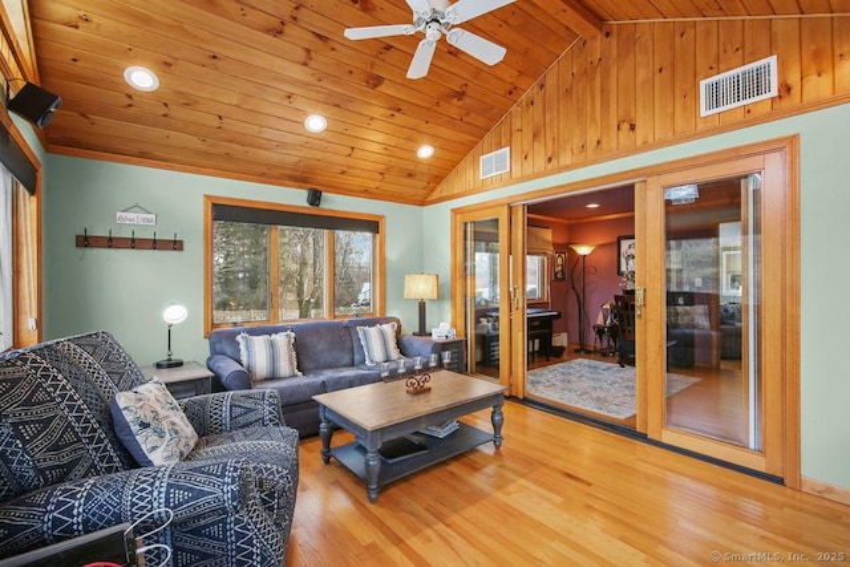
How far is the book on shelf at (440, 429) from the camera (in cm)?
294.7
